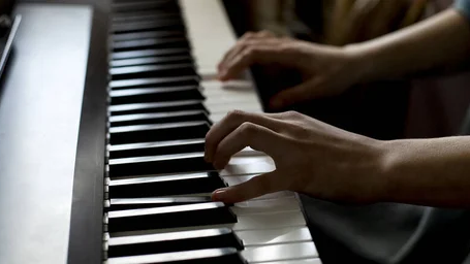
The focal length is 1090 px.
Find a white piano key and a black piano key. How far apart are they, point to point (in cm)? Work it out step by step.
White piano key: pixel (238, 226), depth ~ 80.6 cm
Black piano key: pixel (174, 241), depth ~ 77.8 cm
Difference across the image ~ 4.6 cm
Depth difference = 80.6 - 77.8 = 2.8 cm
Straight-line distance = sqrt(difference across the image**2 + depth difference**2) = sqrt(4.6**2 + 2.8**2) = 5.4 cm
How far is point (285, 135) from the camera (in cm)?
84.0
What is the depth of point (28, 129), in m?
0.893
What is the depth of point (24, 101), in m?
0.936
